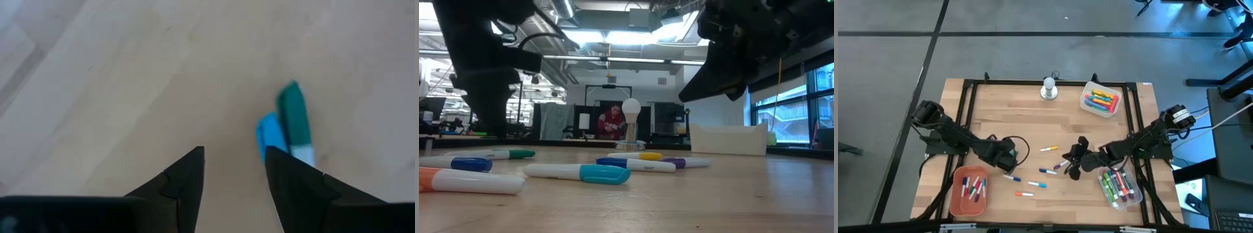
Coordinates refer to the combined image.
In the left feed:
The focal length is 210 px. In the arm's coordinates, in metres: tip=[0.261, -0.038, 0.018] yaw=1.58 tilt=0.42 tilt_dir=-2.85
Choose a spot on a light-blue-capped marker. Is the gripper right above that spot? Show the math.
Light-blue-capped marker: at (269, 132)
Where the gripper would land: (230, 150)
Error right in the picture ≈ 0.024 m
Error up in the picture ≈ 0.012 m
Picture right, in the arm's axes = (cos(yaw), sin(yaw)) = (cos(1.58), sin(1.58)) = (-0.009, 1.000)
Picture up, in the arm's axes = (-sin(yaw), cos(yaw)) = (-1.000, -0.009)
Move = error right × picture right + error up × picture up = 0.024 × (-0.009, 1.000) + 0.012 × (-1.000, -0.009) = (-0.012, 0.024) m
Goal = tip + move = (0.261, -0.038) + (-0.012, 0.024) = (0.249, -0.014) m
Distance to move = √((-0.012)² + 0.024²) = 0.027 m
Lined up (within 0.02 m)? 0.027 ≥ 0.02, so no
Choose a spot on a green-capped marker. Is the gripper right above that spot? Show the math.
Green-capped marker: at (293, 120)
Where the gripper would land: (230, 150)
Error right in the picture ≈ 0.037 m
Error up in the picture ≈ 0.019 m
Picture right, in the arm's axes = (cos(yaw), sin(yaw)) = (cos(1.58), sin(1.58)) = (-0.009, 1.000)
Picture up, in the arm's axes = (-sin(yaw), cos(yaw)) = (-1.000, -0.009)
Move = error right × picture right + error up × picture up = 0.037 × (-0.009, 1.000) + 0.019 × (-1.000, -0.009) = (-0.019, 0.037) m
Goal = tip + move = (0.261, -0.038) + (-0.019, 0.037) = (0.242, -0.001) m
Distance to move = √((-0.019)² + 0.037²) = 0.042 m
Lined up (within 0.02 m)? 0.042 ≥ 0.02, so no
